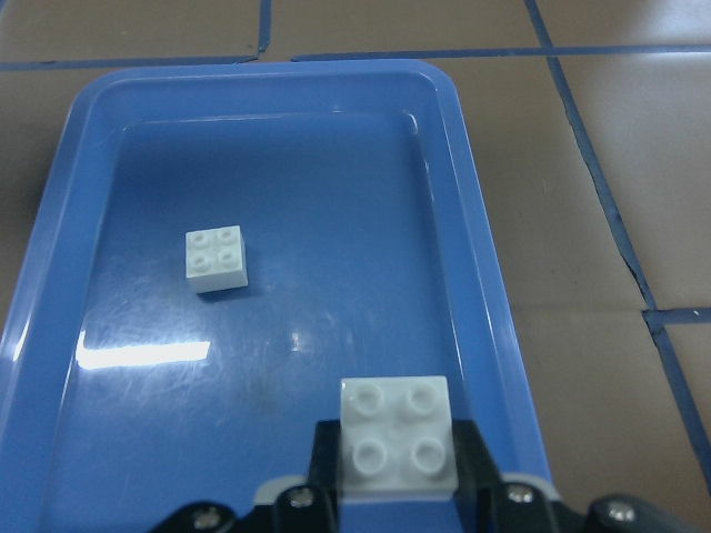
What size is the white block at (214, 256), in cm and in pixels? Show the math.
Actual size: about 3.7 cm
Opposite edges: (210, 229), (219, 289)
Size in pixels = sqrt((219 - 210)^2 + (289 - 229)^2) = 61 px
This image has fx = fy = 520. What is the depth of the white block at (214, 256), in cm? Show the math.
Depth = focal length * actual size / size in pixels = 520 * 3.7 / 61 = 31.5 cm
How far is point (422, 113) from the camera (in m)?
0.38
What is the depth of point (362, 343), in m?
0.30
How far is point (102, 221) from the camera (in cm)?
33.9
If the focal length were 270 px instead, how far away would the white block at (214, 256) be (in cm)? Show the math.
Depth = focal length * actual size / size in pixels = 270 * 3.7 / 61 = 16.4 cm
